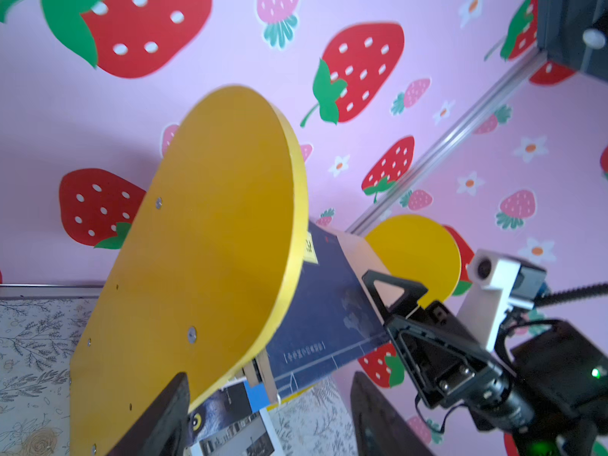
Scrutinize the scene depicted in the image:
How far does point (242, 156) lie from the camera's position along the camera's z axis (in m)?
0.160

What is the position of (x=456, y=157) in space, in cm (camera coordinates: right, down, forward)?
(42.4, -18.3, 79.4)

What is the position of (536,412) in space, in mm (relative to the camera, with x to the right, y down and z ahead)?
(236, 178, 286)

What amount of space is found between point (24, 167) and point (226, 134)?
14.85 inches

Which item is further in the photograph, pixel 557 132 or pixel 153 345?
pixel 557 132

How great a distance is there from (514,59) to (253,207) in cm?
85.9

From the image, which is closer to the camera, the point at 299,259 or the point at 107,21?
the point at 299,259

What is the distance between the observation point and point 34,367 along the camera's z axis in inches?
14.14

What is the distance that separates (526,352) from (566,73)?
706mm

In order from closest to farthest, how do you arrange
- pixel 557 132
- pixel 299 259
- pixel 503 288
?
pixel 299 259, pixel 503 288, pixel 557 132

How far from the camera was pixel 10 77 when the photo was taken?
26.2 centimetres

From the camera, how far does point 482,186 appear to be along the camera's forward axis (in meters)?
0.744

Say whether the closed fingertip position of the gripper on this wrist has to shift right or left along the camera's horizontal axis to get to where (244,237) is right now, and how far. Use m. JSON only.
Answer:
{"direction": "left", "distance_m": 0.024}

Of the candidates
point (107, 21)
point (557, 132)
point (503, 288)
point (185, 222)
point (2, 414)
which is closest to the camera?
point (185, 222)

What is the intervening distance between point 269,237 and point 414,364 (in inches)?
7.35

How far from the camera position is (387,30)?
0.480 meters

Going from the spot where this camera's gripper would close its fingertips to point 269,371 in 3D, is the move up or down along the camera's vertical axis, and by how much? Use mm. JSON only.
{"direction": "down", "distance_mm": 23}

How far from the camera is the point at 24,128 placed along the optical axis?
0.297 m

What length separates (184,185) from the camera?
0.205 metres

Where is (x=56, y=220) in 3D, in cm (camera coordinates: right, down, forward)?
(-43.0, -1.4, 39.1)

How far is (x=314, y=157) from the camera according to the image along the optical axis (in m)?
0.608

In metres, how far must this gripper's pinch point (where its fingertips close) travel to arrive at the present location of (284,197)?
0.082

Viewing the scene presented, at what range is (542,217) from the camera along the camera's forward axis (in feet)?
2.174

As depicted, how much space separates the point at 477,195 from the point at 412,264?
32.8 centimetres

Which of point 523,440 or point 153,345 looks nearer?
point 153,345

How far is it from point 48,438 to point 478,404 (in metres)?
0.579

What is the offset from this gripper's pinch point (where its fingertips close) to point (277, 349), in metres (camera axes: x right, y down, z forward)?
(-0.004, 0.017, 0.065)
